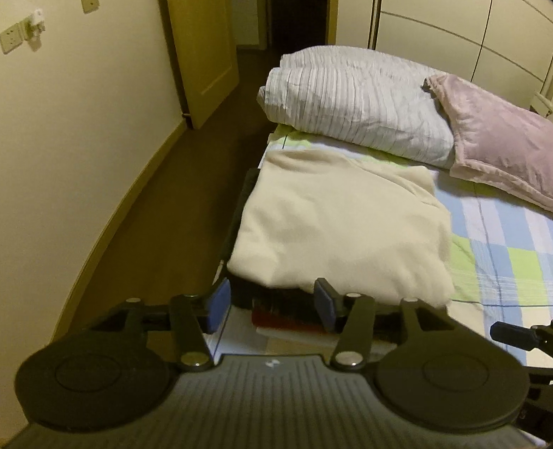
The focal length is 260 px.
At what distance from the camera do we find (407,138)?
1.958 feet

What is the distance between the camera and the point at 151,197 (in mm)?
1253

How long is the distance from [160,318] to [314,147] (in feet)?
2.057

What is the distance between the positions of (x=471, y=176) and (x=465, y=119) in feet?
0.572

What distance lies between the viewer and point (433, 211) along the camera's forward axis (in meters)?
0.271

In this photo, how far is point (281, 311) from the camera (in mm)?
304

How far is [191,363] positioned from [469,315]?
55.2cm

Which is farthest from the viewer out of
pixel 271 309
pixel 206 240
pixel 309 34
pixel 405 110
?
pixel 309 34

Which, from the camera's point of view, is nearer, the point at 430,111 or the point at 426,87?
the point at 430,111

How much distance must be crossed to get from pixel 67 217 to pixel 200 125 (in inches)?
41.48

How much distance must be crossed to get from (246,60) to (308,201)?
105.65 inches

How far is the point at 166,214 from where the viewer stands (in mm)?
1190

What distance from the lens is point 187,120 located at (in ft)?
5.123

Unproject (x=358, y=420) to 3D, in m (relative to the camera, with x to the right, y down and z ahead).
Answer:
(0.017, 0.039, 0.041)

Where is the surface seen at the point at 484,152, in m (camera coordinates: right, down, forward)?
(0.537, -0.184, 0.509)

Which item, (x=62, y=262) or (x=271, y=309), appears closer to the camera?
(x=271, y=309)

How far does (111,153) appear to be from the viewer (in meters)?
1.014

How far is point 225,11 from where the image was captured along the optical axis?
1.388 meters

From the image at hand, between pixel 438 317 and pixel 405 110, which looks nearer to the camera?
pixel 438 317

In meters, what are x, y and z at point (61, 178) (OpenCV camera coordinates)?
(-0.829, -0.180, 0.762)

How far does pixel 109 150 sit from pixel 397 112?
114.5 cm

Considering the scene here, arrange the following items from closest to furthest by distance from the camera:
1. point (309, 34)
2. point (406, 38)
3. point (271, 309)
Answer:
1. point (271, 309)
2. point (406, 38)
3. point (309, 34)

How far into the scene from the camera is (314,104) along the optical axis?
0.593m
